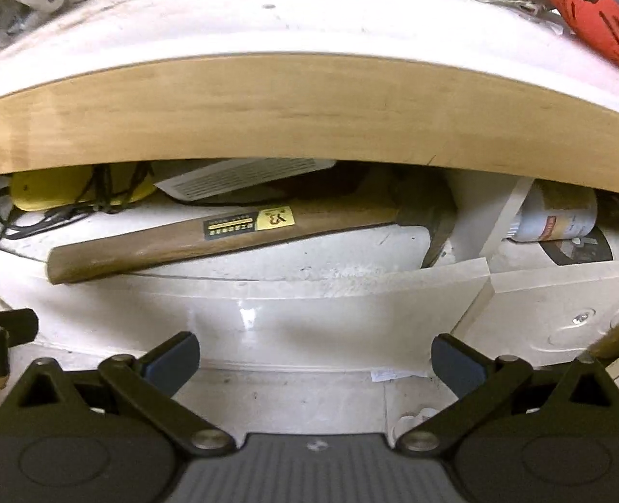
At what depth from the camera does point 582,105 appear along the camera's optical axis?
11.5cm

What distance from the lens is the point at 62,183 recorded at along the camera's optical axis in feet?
0.845

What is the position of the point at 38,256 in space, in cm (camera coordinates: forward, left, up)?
(26.3, 25.0, -0.5)

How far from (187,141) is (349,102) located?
71 mm

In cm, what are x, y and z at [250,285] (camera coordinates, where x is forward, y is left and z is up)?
(25.3, 4.2, -2.4)

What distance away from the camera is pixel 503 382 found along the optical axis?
0.073 metres

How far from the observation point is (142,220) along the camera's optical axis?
290 mm

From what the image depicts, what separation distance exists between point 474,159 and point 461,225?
4.68 inches

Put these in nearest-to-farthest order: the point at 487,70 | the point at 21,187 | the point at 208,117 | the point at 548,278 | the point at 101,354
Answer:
1. the point at 487,70
2. the point at 208,117
3. the point at 548,278
4. the point at 21,187
5. the point at 101,354

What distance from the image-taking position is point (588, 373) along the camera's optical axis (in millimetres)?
67

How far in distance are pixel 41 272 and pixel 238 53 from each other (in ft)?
0.831

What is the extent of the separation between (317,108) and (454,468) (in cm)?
12.6

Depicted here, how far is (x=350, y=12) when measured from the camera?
0.141 meters

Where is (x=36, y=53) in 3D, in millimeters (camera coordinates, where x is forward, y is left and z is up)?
(138, 159, 114)

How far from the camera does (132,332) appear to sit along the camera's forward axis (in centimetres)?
29.2

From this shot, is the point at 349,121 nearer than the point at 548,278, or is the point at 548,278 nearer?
the point at 349,121

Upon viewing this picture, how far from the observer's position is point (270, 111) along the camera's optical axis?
134 millimetres

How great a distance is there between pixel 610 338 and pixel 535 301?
0.186 metres

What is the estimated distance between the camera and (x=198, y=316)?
26.5cm

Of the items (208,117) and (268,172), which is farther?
(268,172)

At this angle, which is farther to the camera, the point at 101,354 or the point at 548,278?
the point at 101,354

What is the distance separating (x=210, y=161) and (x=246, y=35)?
0.150 meters

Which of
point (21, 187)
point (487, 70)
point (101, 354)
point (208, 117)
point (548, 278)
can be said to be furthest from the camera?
point (101, 354)
